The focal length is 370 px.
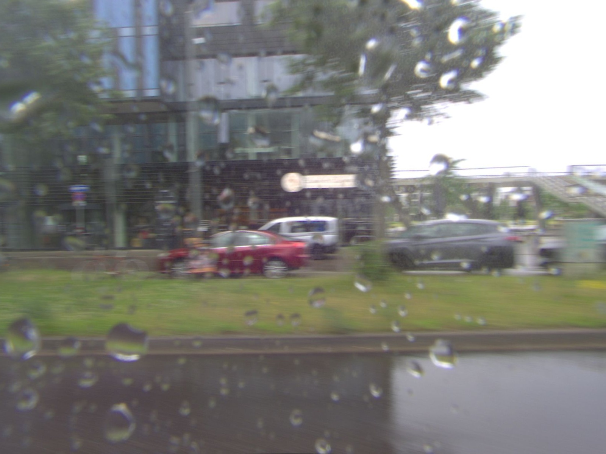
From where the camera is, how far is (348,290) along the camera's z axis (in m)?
7.51

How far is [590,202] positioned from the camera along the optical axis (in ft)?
101

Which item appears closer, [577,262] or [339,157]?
[577,262]

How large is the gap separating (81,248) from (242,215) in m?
12.7

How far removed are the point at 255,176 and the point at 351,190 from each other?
5.74 meters

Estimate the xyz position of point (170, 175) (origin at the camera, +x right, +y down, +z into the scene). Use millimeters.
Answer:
(-7941, -2974, 22011)

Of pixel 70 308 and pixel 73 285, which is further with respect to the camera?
pixel 73 285

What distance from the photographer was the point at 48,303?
6.08 m

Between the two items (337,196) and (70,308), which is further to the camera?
(337,196)

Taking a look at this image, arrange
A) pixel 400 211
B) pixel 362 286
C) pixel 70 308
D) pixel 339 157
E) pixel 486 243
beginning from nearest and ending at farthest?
pixel 70 308 → pixel 362 286 → pixel 486 243 → pixel 339 157 → pixel 400 211

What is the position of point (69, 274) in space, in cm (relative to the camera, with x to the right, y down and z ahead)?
(-743, 145, 1154)

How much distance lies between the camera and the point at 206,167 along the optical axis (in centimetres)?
2202

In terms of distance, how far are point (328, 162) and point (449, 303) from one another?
53.4 ft

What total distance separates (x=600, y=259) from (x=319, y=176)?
14.1 metres

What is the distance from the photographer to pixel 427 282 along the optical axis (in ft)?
27.6

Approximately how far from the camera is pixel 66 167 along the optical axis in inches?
883

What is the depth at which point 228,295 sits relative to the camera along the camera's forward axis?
682cm

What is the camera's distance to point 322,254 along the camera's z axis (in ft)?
52.1

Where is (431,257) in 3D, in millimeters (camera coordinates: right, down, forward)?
(3545, 797, 10361)

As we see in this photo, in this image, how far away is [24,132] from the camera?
8.24m

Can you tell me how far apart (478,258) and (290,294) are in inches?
235

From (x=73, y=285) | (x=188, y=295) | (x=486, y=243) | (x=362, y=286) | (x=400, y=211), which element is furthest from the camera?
(x=400, y=211)

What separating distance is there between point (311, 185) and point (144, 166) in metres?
10.2
